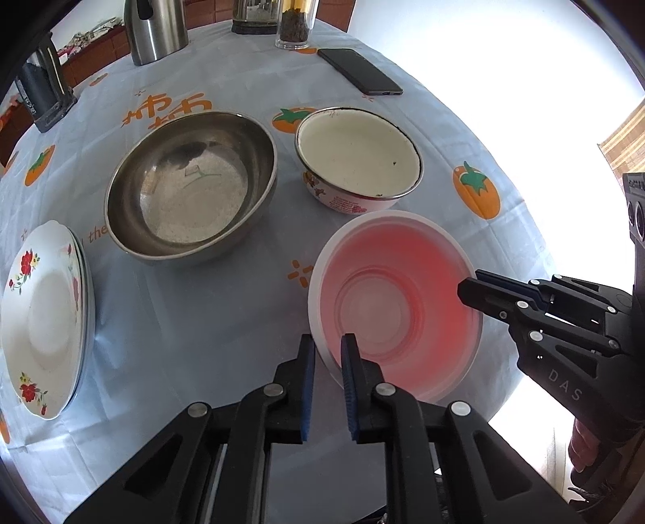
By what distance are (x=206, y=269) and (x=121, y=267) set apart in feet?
0.28

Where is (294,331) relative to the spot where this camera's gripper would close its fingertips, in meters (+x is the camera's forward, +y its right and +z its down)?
(0.042, -0.021, 0.003)

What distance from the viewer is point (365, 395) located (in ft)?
0.25

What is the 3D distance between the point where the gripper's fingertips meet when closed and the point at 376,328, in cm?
6.0

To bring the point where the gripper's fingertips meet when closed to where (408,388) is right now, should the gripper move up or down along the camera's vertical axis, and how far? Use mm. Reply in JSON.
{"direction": "down", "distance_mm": 34}

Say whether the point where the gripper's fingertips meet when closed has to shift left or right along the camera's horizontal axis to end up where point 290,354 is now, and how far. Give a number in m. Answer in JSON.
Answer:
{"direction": "left", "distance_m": 0.024}

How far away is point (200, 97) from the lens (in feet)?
0.74

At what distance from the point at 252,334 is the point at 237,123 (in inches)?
6.23

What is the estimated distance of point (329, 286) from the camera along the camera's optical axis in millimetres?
156

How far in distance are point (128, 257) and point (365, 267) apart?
0.650ft

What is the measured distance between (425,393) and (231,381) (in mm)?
128

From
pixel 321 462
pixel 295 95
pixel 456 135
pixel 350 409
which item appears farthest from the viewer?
pixel 456 135

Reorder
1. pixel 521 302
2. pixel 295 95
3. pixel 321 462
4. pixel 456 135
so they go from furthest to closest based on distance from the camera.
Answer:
pixel 456 135 > pixel 295 95 > pixel 321 462 > pixel 521 302

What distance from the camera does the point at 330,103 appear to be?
252 mm

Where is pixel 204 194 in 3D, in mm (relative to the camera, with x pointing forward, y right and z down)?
(166, -92, -63)

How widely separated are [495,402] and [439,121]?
370mm

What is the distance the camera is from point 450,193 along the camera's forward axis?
0.24m

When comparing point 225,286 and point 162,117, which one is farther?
point 162,117

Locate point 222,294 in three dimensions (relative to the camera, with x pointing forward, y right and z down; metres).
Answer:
(0.171, -0.075, 0.012)

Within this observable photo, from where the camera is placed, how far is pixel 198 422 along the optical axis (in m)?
0.06

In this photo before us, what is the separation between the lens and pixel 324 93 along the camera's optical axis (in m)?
0.26

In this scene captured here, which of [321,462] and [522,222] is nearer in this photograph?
[321,462]

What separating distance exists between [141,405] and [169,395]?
0.102 ft

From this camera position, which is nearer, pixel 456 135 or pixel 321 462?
pixel 321 462

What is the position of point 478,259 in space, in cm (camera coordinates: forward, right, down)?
(22.2, 16.0, -1.9)

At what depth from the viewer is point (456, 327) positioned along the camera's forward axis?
0.15 m

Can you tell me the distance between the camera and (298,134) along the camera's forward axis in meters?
0.17
